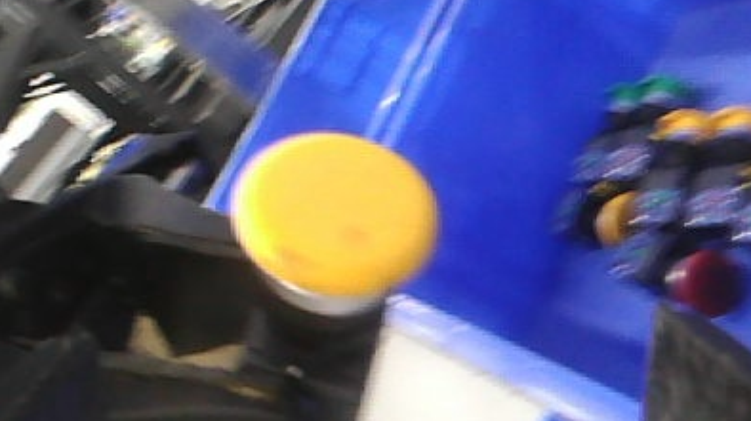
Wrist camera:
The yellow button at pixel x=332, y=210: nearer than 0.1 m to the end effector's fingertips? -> yep
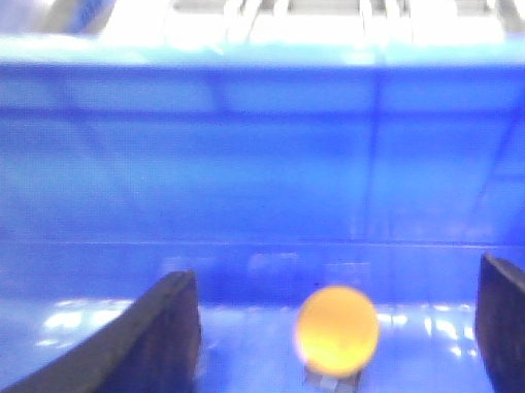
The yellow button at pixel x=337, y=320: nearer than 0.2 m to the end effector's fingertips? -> yep
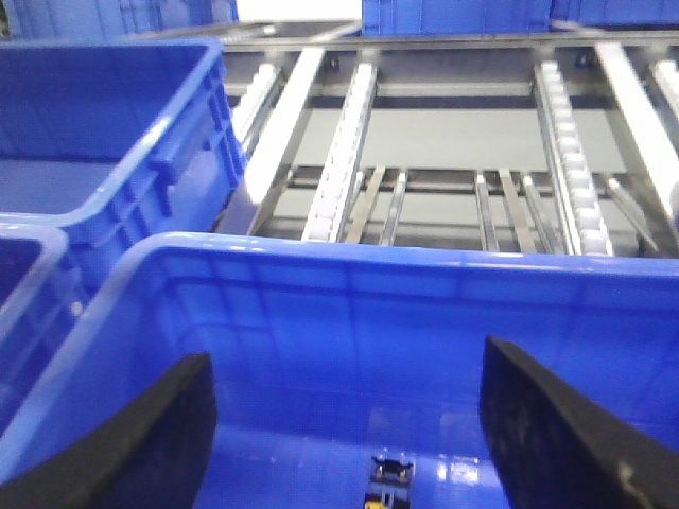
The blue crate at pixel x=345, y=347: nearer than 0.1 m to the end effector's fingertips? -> nope
